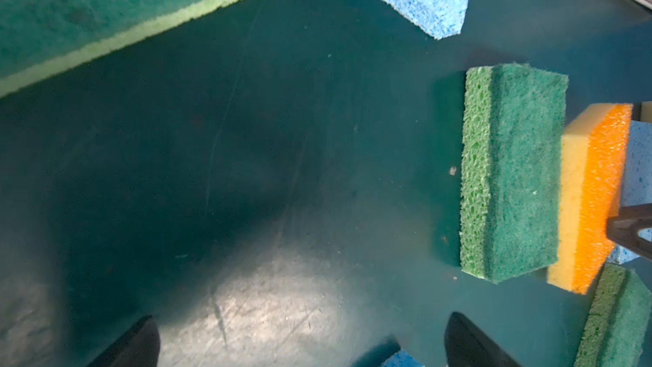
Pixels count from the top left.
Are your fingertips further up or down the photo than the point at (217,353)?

up

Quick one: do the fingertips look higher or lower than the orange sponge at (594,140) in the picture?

lower

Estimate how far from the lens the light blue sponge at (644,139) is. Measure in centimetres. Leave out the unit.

26.3

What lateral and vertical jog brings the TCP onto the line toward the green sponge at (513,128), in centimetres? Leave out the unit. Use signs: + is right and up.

11.3, 2.5

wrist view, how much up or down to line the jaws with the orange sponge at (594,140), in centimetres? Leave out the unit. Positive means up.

0.8

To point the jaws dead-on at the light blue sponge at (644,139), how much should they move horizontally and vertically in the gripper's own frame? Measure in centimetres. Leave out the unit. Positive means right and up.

30.6, -2.5

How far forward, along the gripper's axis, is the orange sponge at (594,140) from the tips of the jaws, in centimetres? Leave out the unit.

10.2

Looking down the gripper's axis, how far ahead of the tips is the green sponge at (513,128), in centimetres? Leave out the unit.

8.3

